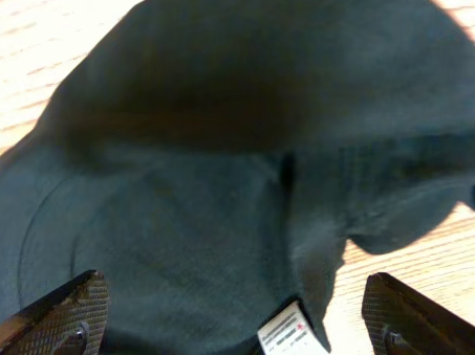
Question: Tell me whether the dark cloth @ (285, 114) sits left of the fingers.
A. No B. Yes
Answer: A

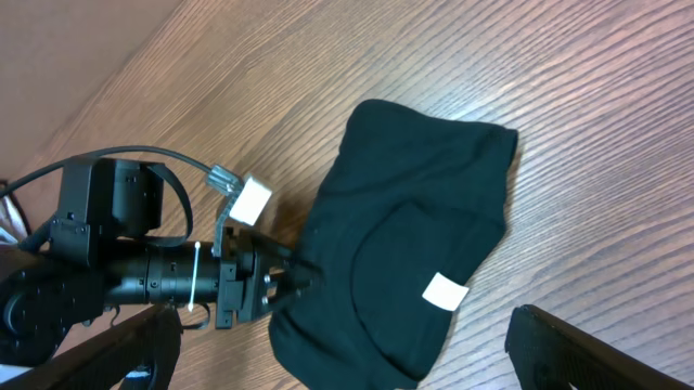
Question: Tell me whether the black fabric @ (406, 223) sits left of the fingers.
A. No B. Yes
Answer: A

